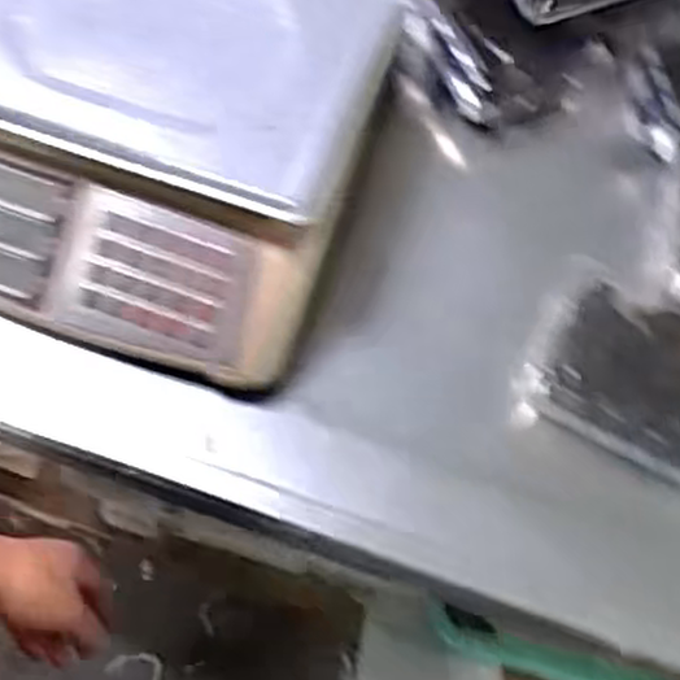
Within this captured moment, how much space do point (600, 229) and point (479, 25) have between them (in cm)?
20.4

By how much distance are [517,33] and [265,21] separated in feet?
0.759

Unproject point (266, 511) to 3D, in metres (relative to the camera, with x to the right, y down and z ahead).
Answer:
(-0.050, 0.117, 0.693)

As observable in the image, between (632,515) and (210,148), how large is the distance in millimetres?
401

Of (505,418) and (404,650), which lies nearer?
(505,418)

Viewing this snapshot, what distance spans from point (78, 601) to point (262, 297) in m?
0.242

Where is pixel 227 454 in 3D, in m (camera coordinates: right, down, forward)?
(-0.081, 0.082, 0.727)

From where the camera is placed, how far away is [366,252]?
0.800 m

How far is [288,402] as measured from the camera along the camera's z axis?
2.478 ft

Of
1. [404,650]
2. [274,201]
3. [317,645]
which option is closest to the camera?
[274,201]

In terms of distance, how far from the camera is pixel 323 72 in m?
0.734

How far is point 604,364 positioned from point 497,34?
1.001ft

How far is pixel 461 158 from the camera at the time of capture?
89.9cm

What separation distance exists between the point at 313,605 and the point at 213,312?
48.2cm

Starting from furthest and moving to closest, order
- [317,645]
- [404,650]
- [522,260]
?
[317,645], [404,650], [522,260]

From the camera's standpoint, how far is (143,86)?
74.2cm

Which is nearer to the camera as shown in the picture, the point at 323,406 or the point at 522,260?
the point at 323,406

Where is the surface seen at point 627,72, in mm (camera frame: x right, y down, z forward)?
(249, -232, 874)

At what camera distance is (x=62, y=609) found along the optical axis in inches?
26.44

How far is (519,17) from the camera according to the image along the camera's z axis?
858mm

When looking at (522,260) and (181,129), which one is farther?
(522,260)

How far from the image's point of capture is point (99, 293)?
738 mm

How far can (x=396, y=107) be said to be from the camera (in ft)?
2.835
